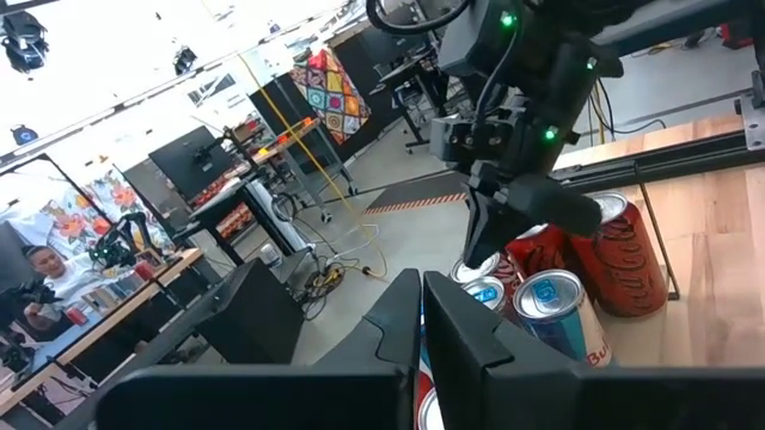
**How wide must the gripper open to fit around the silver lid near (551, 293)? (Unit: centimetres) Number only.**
5.1

